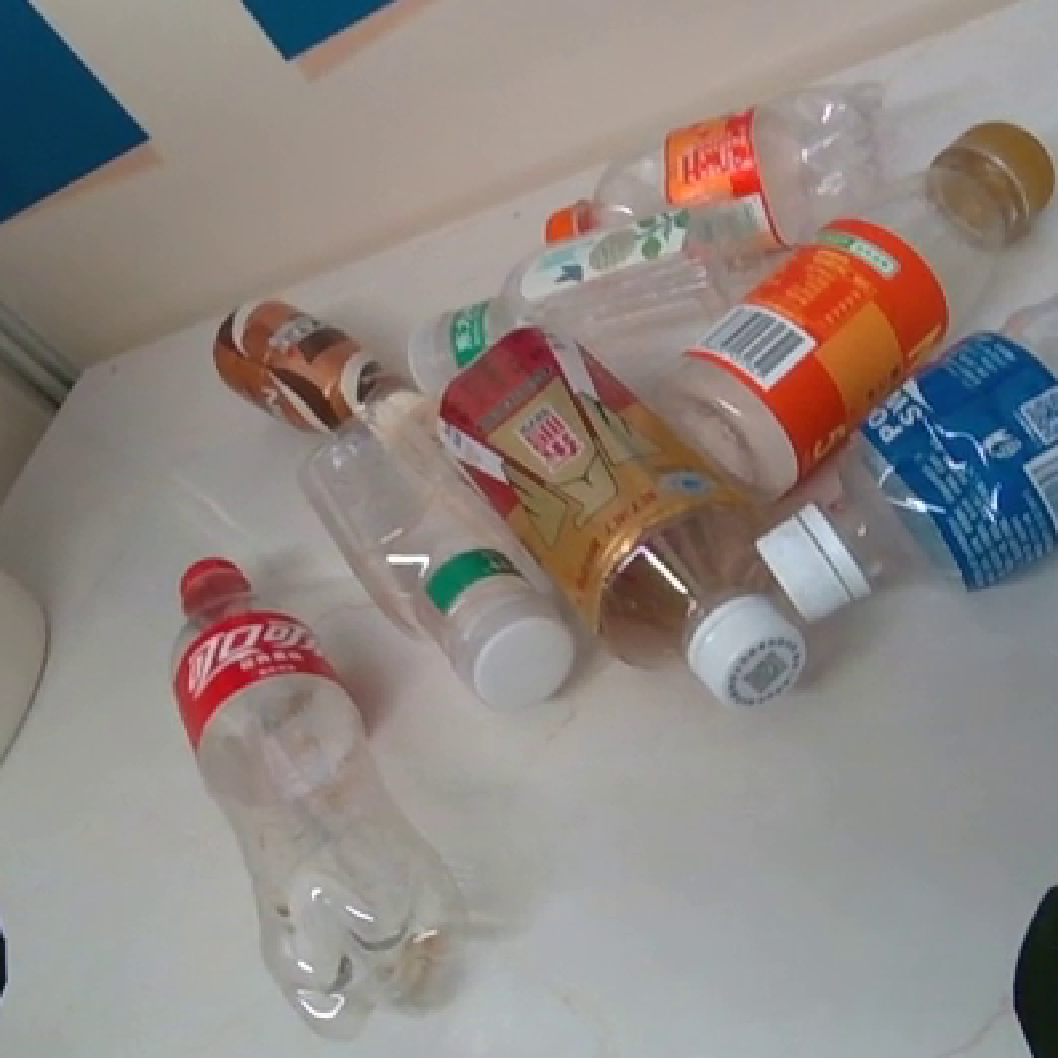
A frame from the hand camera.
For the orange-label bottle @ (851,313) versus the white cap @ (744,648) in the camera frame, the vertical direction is up.
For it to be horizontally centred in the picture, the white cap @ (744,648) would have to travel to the left.
